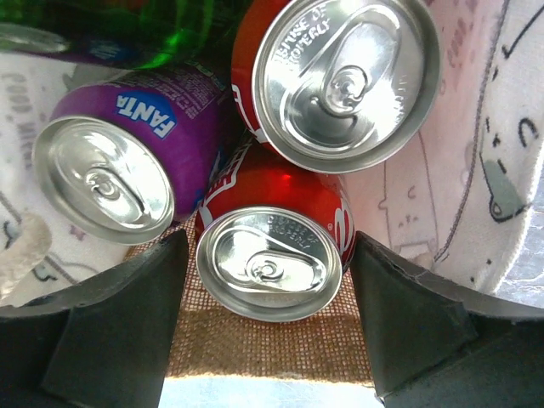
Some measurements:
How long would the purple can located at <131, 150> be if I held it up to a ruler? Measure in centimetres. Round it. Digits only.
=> 8
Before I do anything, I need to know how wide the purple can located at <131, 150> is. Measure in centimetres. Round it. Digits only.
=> 6
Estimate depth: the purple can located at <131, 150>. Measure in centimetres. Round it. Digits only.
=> 11
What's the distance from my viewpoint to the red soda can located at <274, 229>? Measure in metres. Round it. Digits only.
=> 0.11
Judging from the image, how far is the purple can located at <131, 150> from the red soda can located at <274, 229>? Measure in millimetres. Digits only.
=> 54
